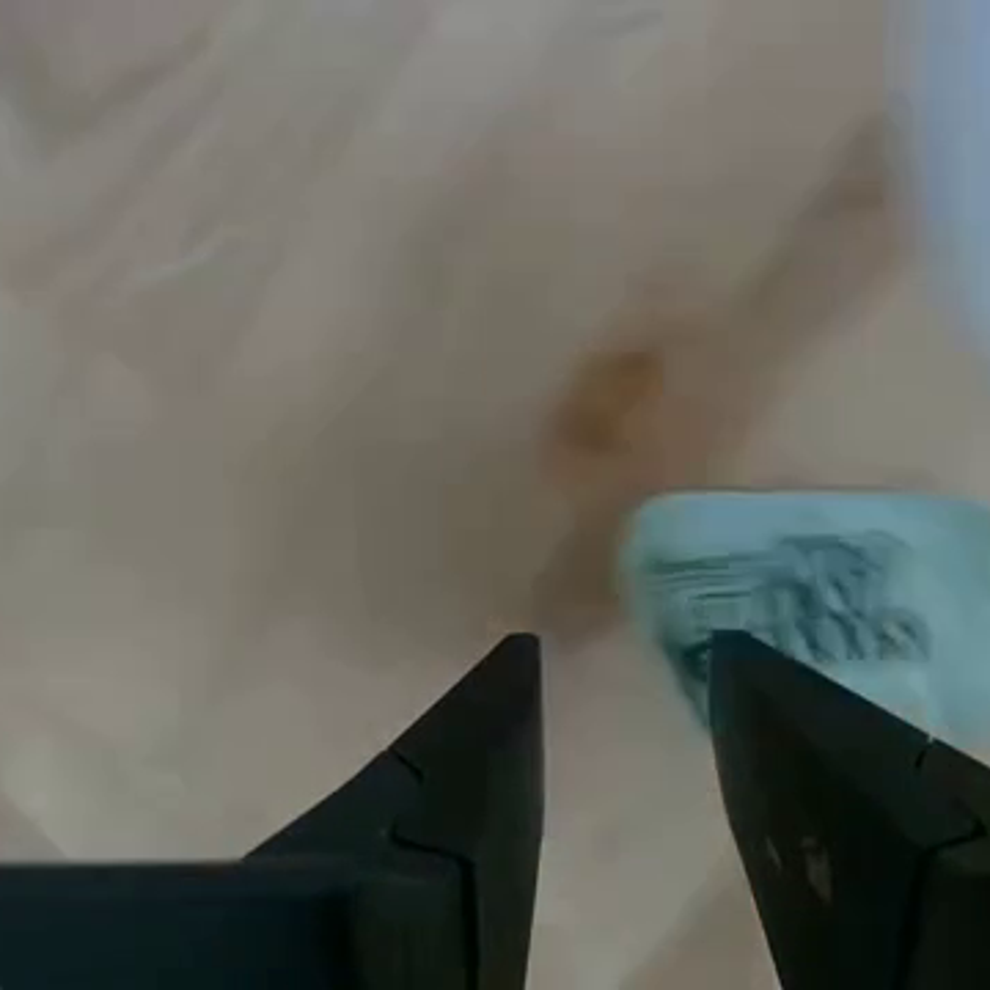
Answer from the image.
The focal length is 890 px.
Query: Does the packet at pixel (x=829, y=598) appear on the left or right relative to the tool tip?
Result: I'd say right.
